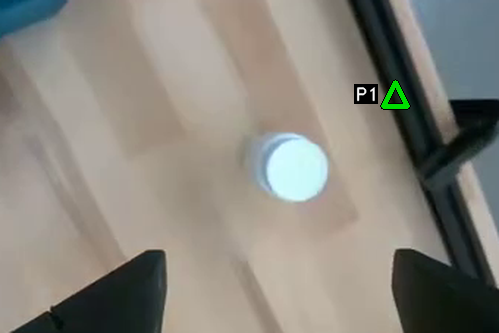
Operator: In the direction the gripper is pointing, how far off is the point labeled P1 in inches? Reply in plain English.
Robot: Around 9.5 inches to go.
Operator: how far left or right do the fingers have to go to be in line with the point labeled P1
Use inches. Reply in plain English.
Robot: For the point labeled P1: 3.7 inches right.
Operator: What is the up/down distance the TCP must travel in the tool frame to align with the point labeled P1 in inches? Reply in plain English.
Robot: It's 0.2 inches up.
